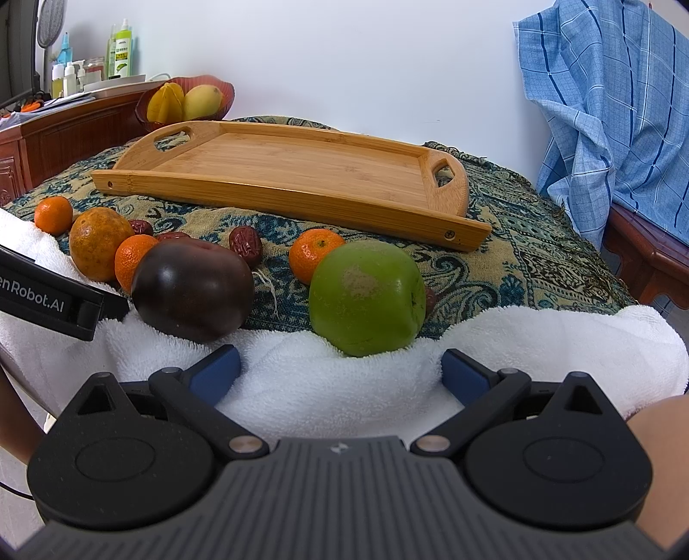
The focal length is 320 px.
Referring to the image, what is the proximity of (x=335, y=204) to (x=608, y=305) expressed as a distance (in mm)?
271

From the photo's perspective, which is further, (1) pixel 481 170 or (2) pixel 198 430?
(1) pixel 481 170

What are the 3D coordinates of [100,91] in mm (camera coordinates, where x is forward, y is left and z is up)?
(450, 511, 389)

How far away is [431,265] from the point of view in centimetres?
22.6

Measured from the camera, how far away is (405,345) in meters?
0.144

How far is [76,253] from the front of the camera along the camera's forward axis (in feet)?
0.504

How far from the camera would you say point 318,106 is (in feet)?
2.356

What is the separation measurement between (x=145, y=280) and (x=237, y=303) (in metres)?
0.049

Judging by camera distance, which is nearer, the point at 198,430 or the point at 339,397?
the point at 198,430

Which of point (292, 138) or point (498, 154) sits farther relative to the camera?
point (498, 154)

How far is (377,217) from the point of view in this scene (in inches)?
9.26

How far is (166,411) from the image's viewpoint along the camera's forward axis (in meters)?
0.071

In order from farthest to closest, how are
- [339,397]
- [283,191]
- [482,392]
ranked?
1. [283,191]
2. [339,397]
3. [482,392]

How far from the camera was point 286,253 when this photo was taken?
21.8cm

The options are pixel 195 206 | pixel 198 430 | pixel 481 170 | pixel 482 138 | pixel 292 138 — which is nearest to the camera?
pixel 198 430

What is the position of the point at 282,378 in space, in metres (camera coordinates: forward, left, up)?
(0.124, 0.024, -0.041)

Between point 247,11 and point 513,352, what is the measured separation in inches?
35.59

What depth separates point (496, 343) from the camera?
143 millimetres

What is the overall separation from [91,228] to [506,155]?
0.840 meters

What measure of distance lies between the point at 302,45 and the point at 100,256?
0.731 metres

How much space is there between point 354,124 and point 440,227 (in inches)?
23.72

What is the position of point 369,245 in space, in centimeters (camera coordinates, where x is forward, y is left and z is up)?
(15.4, -1.4, 1.4)

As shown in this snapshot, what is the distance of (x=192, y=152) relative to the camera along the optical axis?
1.181 ft
